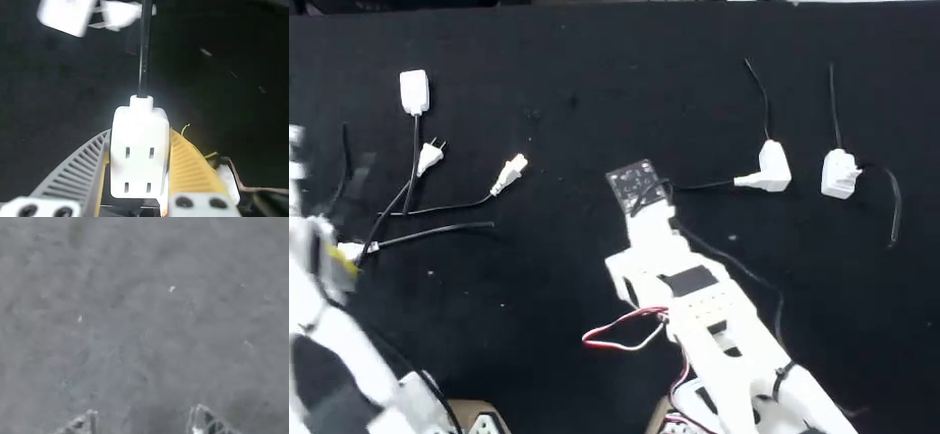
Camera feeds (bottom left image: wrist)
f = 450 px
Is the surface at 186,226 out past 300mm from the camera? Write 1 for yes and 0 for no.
0
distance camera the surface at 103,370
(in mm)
142
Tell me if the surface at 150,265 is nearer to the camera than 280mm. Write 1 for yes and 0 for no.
1
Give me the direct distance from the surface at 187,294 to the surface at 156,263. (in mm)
14
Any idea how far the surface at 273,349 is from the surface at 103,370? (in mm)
54
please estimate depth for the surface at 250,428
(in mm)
138
